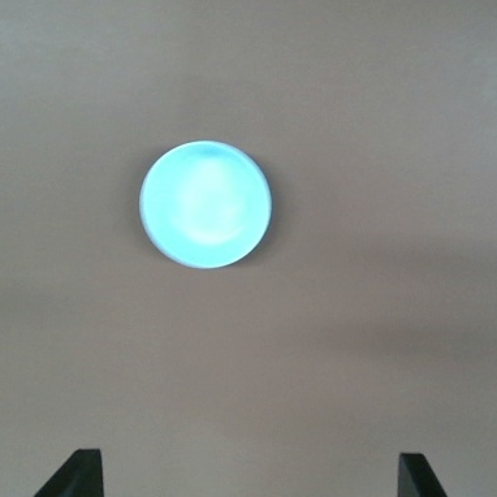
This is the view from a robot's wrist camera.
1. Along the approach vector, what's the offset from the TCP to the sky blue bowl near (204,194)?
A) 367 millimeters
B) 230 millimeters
A
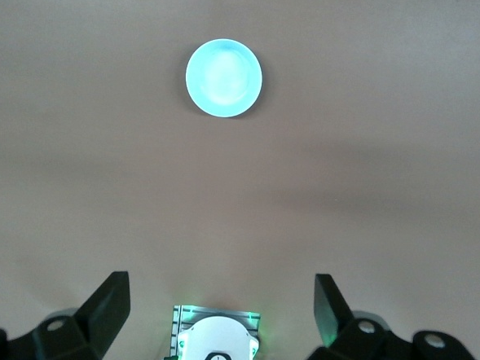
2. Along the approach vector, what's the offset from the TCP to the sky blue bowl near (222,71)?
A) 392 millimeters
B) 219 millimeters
A
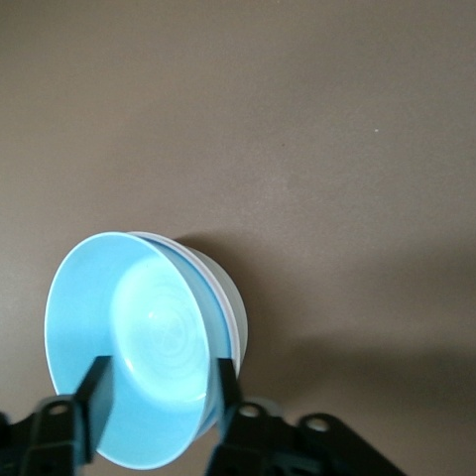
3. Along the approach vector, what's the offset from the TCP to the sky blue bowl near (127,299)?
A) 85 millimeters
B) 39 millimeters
A
